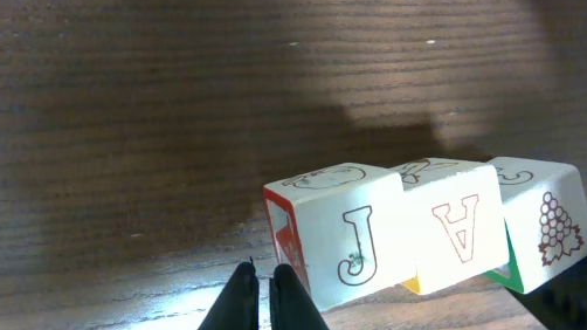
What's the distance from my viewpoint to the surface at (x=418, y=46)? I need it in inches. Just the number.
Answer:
5.2
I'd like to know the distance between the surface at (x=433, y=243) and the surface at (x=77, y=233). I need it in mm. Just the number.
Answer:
97
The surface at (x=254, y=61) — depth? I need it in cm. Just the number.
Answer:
11.4
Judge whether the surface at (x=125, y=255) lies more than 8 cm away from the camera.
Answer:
yes
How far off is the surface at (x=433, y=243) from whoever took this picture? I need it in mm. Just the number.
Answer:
105
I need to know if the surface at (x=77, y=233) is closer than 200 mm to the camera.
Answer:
yes
